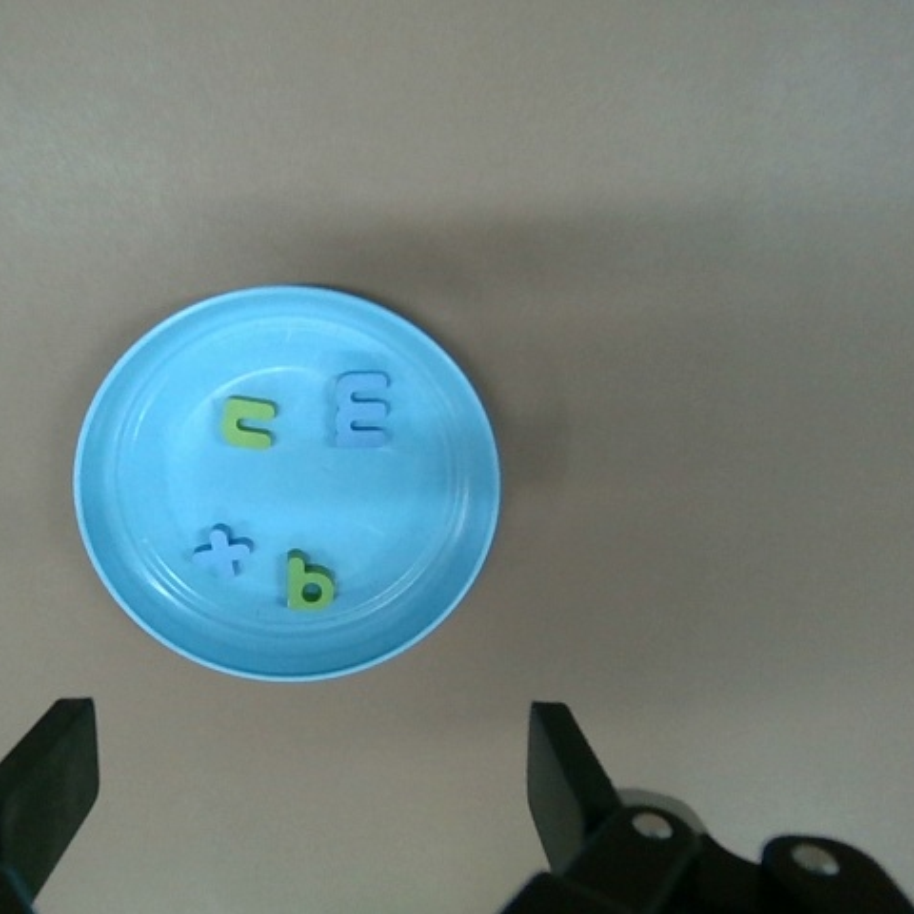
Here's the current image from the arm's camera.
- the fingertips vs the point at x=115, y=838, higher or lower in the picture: higher
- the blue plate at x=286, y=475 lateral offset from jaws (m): left: 0.026
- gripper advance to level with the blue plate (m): 0.206
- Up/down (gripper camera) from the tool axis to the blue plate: up
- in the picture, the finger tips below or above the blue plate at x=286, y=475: below
